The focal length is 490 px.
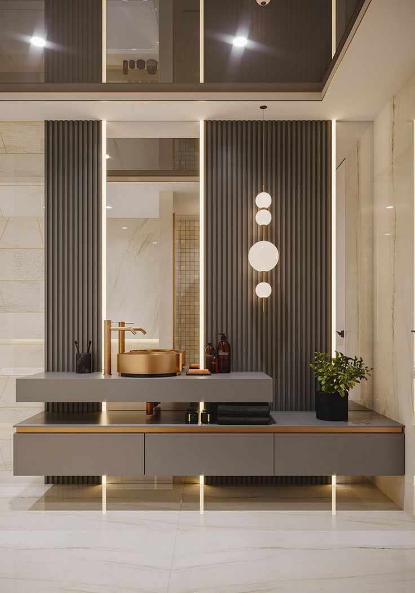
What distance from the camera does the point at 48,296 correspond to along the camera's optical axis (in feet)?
11.0

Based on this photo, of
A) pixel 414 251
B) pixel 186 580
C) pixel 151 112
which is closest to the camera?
pixel 186 580

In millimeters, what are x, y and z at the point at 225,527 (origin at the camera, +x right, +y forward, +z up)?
(99, 2643, -1255)

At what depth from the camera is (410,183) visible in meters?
2.78

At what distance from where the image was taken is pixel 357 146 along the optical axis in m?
3.39

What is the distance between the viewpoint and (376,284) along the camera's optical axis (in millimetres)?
3270

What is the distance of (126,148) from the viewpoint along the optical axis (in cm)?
339

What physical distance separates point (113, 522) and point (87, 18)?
3.01 meters

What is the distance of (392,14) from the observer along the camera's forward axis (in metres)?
2.17

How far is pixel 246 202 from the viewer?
11.1 ft

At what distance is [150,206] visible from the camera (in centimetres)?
335

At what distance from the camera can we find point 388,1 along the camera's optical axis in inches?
82.1

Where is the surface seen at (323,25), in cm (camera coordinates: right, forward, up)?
(70, 295, 165)

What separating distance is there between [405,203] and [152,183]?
1.63 metres

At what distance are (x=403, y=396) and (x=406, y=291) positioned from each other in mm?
625

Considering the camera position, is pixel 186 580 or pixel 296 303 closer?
pixel 186 580

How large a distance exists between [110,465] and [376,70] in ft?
8.83

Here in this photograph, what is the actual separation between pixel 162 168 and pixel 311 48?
1.21 meters

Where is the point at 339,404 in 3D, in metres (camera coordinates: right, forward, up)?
(0.82, 3.01, -0.67)

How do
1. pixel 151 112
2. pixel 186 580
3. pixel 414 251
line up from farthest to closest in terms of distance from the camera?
pixel 151 112 > pixel 414 251 > pixel 186 580

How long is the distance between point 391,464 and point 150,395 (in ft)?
4.80

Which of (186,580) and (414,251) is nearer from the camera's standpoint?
(186,580)
